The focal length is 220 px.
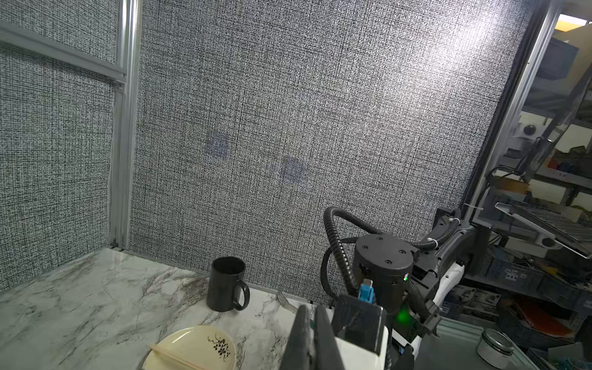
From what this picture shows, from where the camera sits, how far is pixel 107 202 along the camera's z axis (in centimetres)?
66.9

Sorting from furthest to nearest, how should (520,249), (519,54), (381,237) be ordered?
1. (520,249)
2. (519,54)
3. (381,237)

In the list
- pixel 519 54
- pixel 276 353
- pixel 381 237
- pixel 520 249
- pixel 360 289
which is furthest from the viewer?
pixel 520 249

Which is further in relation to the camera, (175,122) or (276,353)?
(175,122)

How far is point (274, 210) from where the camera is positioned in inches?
26.05

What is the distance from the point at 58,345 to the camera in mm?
381

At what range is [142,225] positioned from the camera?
0.713 metres

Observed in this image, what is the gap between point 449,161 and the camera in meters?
0.586

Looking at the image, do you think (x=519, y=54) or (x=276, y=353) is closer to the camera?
(x=276, y=353)

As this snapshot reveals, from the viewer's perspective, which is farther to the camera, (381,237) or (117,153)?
(117,153)

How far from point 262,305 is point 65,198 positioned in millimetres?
546

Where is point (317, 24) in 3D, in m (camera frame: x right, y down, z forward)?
(0.057, -0.387, 0.574)

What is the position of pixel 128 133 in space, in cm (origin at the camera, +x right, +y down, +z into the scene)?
(-48.3, -13.8, 66.0)

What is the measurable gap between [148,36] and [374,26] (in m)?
0.606

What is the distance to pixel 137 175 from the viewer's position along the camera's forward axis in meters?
0.690

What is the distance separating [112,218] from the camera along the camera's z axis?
68.9 cm

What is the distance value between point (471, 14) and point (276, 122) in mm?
547

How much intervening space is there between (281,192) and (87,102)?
1.734ft

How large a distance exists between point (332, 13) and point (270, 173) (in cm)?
42.4

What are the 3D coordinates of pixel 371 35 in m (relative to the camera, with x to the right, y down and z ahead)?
(0.196, -0.358, 0.562)

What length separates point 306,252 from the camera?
2.198 feet

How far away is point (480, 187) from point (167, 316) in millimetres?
817

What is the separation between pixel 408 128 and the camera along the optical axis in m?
0.585
